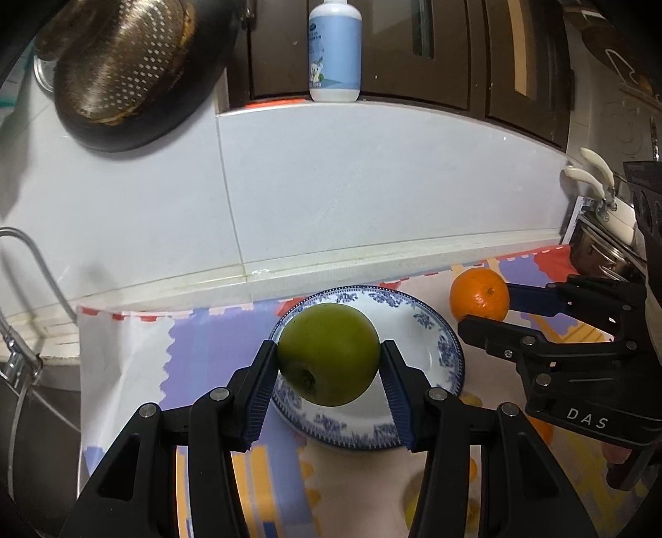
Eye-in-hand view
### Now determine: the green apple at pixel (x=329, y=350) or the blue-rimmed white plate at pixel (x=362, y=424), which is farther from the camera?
The blue-rimmed white plate is the more distant one.

